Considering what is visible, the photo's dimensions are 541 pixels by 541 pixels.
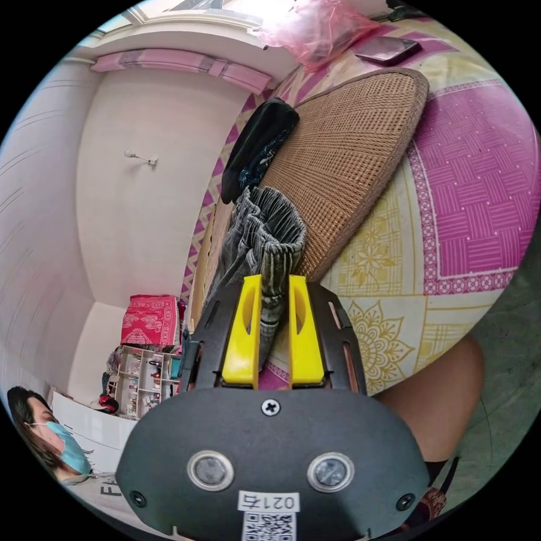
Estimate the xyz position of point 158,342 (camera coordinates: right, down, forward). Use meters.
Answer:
(-2.065, 1.281, 2.541)

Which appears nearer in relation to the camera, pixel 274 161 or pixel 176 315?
pixel 274 161

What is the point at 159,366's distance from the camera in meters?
2.521

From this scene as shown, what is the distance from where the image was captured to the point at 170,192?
1.981 metres

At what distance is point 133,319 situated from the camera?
2.615m

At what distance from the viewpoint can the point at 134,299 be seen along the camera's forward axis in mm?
2875

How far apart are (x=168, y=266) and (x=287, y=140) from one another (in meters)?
3.010

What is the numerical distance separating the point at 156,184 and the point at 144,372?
3.214 m

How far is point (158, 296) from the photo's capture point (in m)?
3.073

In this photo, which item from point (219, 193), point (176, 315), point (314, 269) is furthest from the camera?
point (176, 315)

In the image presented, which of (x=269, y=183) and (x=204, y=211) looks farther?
(x=204, y=211)

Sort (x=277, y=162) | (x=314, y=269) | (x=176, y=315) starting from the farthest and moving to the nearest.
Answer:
(x=176, y=315)
(x=277, y=162)
(x=314, y=269)

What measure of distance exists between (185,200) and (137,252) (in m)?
1.314

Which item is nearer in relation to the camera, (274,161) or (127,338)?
(274,161)

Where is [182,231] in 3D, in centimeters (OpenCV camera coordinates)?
(-134.2, -61.3, 238.6)

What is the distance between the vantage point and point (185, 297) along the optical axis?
3254mm

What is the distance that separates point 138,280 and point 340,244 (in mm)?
3708

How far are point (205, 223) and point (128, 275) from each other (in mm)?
1971

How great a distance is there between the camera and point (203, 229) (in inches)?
95.20

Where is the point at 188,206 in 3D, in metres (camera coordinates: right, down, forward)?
(-1.161, -0.908, 2.164)

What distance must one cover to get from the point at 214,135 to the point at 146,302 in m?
3.197

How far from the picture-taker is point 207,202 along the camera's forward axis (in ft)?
7.112

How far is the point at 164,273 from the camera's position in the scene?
9.197 feet
